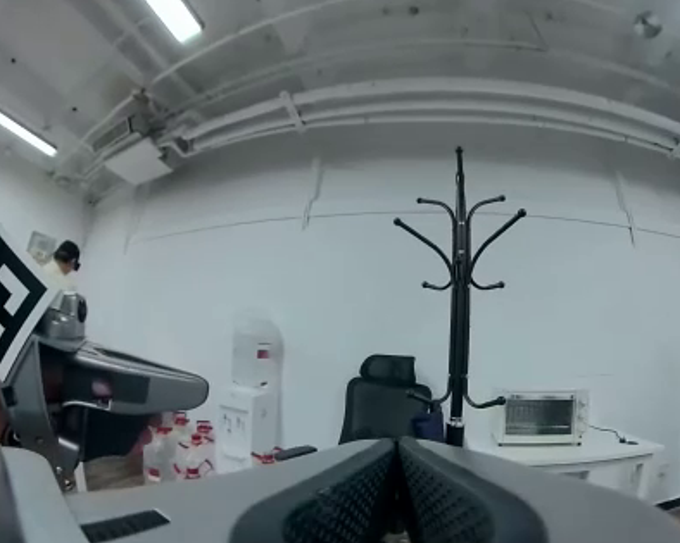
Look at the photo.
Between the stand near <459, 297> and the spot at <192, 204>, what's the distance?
Best guess: 306.1 centimeters.

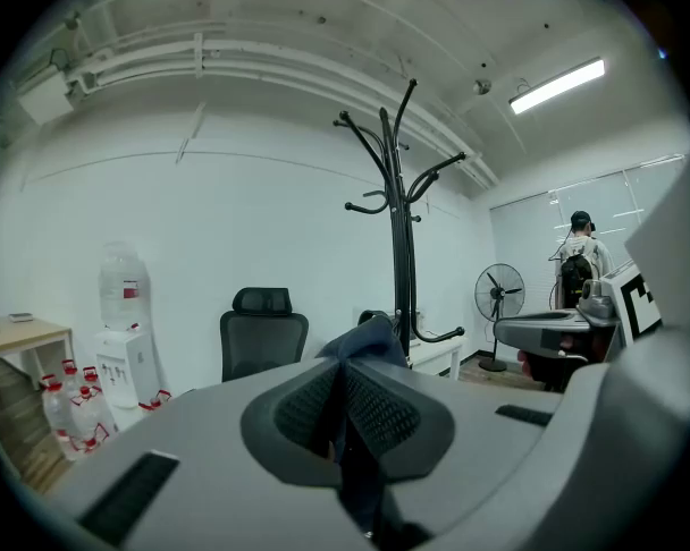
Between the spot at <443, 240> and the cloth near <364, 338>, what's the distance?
Best guess: 235.0 centimeters.

